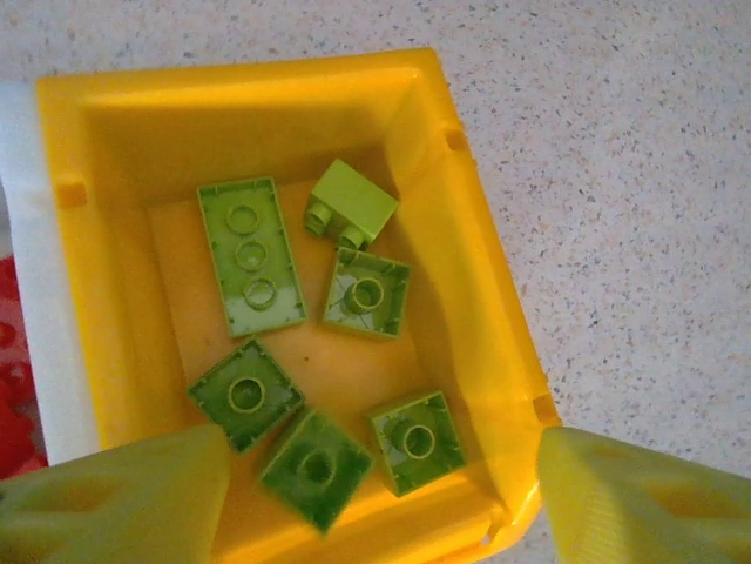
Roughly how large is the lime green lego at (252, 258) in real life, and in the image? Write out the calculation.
Actual span ≈ 6.2 cm
Edges: (234, 181), (269, 328)
Span in the image = √((269 − 234)² + (328 − 181)²) = 151 px
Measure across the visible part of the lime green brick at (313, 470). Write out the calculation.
Actual span ≈ 3.0 cm
Edges: (288, 503), (343, 433)
Span in the image = √((343 − 288)² + (503 − 433)²) = 89 px
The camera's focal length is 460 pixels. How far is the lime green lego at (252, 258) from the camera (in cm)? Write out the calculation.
Depth = focal length × actual span / span in the image = 460 × 6.2 / 151 = 18.9 cm
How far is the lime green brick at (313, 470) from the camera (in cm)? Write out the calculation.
Depth = focal length × actual span / span in the image = 460 × 3.0 / 89 = 15.5 cm
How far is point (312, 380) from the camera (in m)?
0.19
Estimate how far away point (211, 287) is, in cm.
19.1
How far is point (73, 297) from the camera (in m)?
0.11
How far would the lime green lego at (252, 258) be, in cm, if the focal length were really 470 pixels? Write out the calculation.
Depth = focal length × actual span / span in the image = 470 × 6.2 / 151 = 19.3 cm
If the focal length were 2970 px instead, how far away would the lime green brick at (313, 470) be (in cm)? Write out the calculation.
Depth = focal length × actual span / span in the image = 2970 × 3.0 / 89 = 100.1 cm
